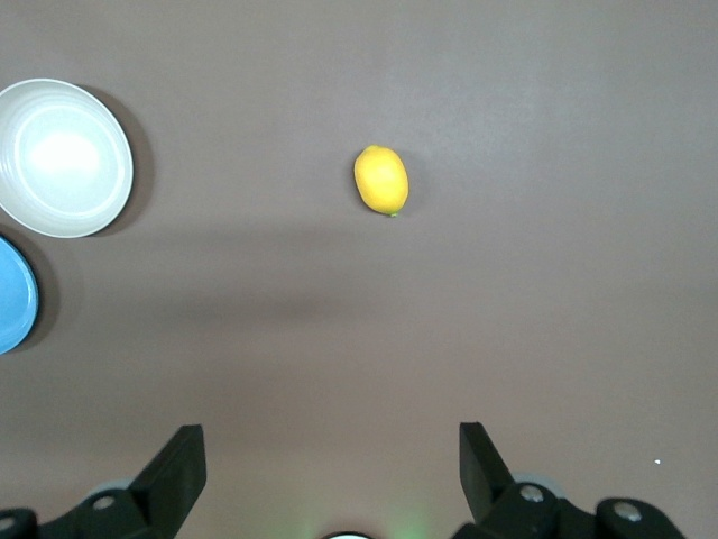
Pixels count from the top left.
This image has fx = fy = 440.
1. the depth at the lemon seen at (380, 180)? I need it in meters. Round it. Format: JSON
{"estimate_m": 0.52}
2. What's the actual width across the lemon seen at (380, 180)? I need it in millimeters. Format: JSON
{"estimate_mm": 66}
